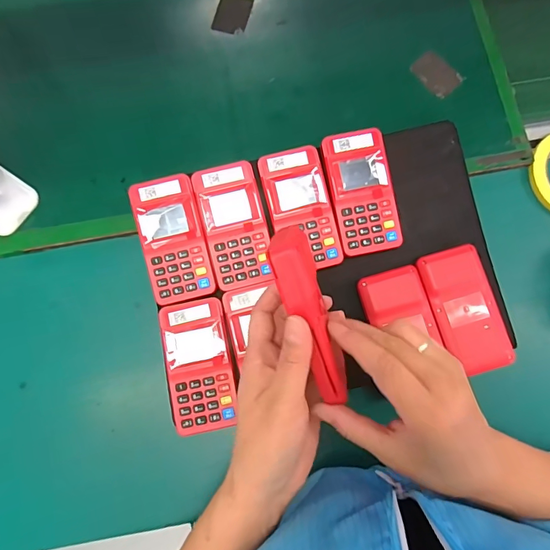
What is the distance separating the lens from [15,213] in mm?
434

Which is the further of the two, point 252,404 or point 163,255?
point 163,255

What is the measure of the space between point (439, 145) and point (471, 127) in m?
0.055

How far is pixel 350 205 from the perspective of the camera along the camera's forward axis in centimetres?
40.9

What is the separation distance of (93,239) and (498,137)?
0.471 m

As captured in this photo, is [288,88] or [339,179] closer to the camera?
[339,179]

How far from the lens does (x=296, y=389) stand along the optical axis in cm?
25.9

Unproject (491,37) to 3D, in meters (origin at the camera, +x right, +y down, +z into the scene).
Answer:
(0.263, -0.289, 0.485)

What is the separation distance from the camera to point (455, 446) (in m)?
0.251

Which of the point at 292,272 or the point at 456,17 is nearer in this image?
the point at 292,272

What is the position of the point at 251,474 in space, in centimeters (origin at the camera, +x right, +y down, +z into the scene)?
(-1.5, 12.8, 26.3)

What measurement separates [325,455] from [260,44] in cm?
46.4

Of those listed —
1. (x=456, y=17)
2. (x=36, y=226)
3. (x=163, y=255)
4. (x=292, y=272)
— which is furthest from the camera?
(x=456, y=17)

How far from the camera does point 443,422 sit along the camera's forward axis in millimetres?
249

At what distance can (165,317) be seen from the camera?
1.305 feet

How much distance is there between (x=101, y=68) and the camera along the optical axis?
81.5 cm

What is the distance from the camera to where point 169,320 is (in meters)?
0.396

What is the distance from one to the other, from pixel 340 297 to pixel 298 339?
0.544ft

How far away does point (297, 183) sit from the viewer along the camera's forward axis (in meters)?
0.409

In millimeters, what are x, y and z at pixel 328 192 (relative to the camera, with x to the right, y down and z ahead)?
(54, -84, 410)

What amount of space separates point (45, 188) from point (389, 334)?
0.395 m

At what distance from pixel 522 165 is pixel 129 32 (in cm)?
75.1

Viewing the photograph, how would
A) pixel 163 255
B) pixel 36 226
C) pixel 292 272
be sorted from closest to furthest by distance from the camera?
pixel 292 272
pixel 163 255
pixel 36 226
